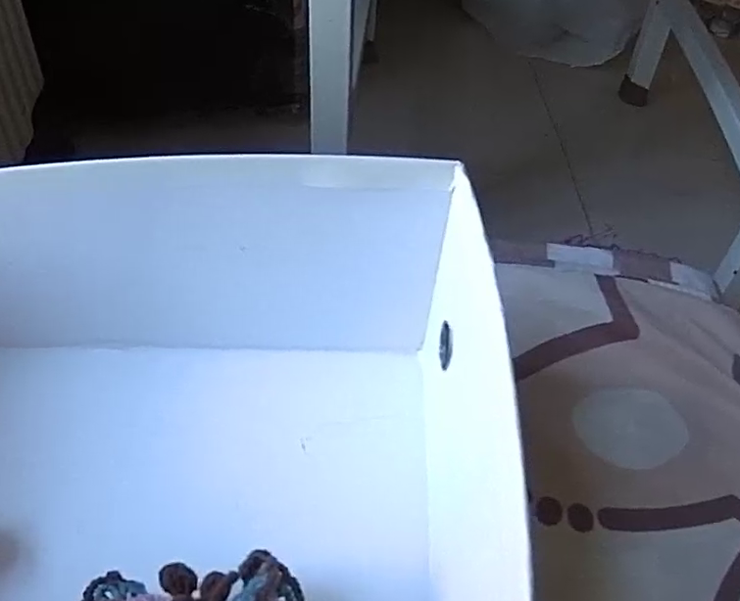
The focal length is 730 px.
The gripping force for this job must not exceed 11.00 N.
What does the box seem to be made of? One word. Cardboard
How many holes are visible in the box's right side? Just one
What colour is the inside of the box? White
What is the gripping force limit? The gripping force limit is 11.00 N.
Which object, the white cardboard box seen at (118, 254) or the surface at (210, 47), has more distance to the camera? The surface at (210, 47) is farther.
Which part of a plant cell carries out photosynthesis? The chloroplast
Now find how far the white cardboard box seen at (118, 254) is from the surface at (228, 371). They're about 3.1 inches apart.
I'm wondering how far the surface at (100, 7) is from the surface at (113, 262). Estimated: 17.4 inches.
